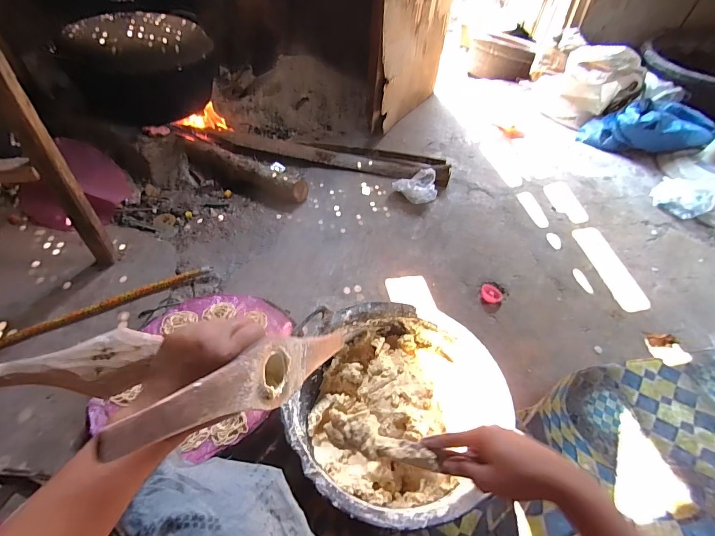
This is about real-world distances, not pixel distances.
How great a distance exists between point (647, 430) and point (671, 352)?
0.880 feet

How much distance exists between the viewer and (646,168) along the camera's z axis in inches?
64.00

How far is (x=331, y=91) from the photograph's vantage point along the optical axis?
1.93 meters

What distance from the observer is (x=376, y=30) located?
1.42 m

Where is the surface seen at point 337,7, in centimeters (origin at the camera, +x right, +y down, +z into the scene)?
(-10.1, -128.7, 182.1)

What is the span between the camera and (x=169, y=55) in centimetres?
124.4

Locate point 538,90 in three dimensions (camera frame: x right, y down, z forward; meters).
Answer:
(1.005, -0.987, 2.052)

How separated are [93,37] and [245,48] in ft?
2.59

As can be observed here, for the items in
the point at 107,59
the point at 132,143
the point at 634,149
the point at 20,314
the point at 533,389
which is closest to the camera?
the point at 533,389

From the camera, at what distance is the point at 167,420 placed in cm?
23.7

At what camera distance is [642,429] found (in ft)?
2.83

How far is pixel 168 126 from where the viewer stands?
1.39 m

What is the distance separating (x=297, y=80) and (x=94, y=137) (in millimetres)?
969

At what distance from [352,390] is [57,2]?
2191 mm

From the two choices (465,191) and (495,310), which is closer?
(495,310)

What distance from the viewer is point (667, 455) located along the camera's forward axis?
81.7 centimetres

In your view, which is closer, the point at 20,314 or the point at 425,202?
the point at 20,314

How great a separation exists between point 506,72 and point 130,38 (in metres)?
2.06

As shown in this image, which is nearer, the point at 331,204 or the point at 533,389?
the point at 533,389

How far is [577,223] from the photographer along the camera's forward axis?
137.3 cm

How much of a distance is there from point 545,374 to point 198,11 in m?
2.12

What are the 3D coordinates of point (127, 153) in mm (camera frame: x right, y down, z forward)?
(-840, -418, 1346)

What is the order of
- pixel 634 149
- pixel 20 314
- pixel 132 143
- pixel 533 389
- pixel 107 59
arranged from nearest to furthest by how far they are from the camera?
pixel 533 389
pixel 20 314
pixel 107 59
pixel 132 143
pixel 634 149
